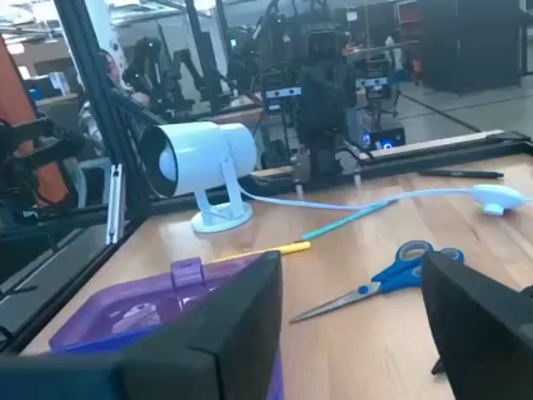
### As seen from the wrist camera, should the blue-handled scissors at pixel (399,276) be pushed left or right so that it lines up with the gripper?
left

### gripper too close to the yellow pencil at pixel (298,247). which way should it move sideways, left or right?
right

